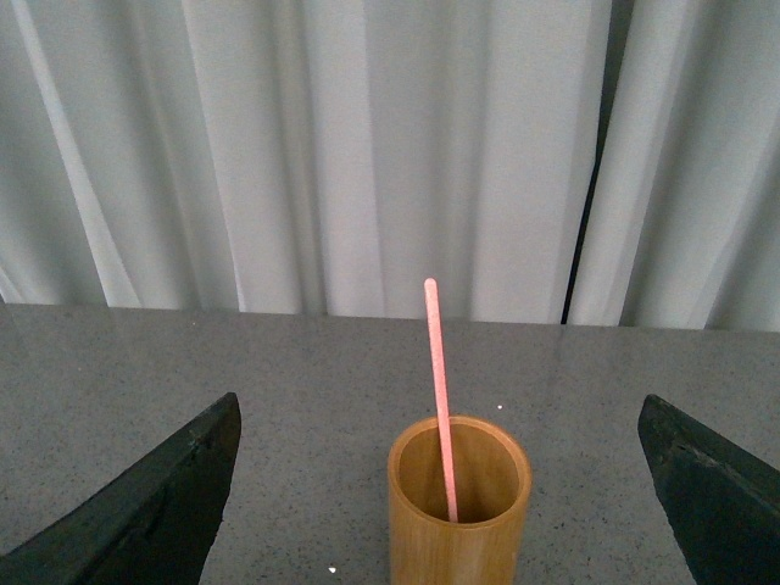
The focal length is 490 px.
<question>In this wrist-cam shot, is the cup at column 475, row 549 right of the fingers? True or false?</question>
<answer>true</answer>
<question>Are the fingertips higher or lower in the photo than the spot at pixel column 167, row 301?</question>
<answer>lower</answer>
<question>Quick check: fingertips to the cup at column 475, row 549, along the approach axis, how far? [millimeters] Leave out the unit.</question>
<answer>77</answer>
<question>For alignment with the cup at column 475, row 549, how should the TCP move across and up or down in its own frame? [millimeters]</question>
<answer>right: 37, down: 170</answer>
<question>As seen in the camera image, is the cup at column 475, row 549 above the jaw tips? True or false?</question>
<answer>false</answer>
